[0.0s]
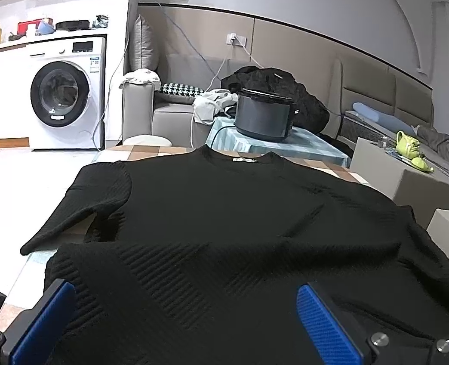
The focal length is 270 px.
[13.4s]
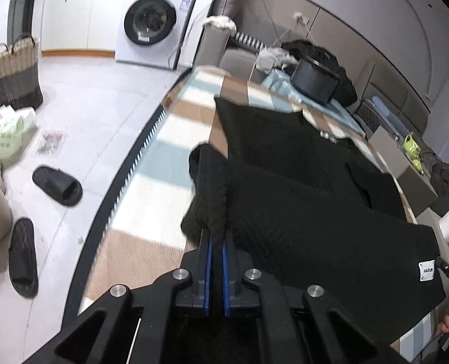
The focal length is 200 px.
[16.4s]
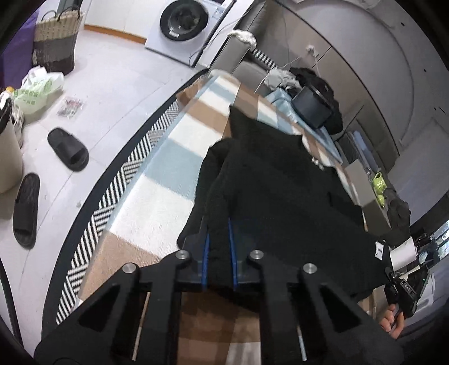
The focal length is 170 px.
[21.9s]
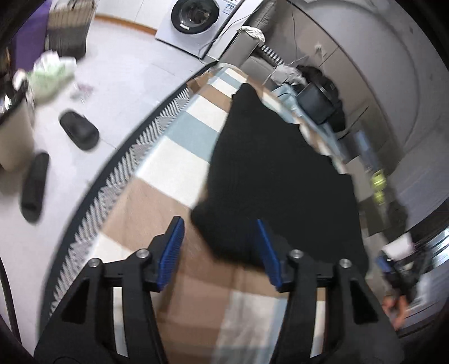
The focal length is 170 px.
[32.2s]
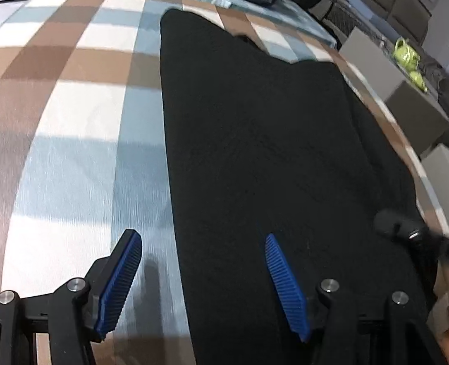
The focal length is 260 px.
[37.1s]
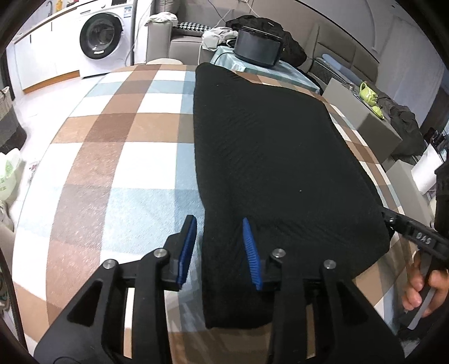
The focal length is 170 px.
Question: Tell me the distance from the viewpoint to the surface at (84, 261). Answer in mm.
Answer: I'd estimate 103 millimeters.

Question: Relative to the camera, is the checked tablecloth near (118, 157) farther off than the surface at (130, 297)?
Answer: yes

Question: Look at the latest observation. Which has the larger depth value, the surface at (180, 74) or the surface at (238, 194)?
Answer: That's the surface at (180, 74).

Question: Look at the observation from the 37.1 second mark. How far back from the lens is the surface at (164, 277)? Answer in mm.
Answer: Approximately 65 millimeters.

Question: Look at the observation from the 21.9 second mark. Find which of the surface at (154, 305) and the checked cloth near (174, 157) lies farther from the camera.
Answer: The checked cloth near (174, 157) is the farther one.

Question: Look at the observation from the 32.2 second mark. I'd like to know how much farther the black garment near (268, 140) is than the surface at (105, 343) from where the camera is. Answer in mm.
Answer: 91 millimeters, approximately.

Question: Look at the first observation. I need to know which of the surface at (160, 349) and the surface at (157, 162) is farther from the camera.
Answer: The surface at (157, 162), it's more distant.

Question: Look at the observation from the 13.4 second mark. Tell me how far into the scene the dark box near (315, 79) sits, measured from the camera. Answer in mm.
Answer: 930 millimeters from the camera.

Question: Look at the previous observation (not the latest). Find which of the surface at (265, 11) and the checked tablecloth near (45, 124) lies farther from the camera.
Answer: the surface at (265, 11)

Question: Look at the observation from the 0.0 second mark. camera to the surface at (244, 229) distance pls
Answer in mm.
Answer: I'd estimate 372 millimeters.

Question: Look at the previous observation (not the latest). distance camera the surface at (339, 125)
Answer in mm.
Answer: Its depth is about 241 millimeters.

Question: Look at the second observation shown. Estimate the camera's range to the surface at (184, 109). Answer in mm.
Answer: Close to 298 millimeters.

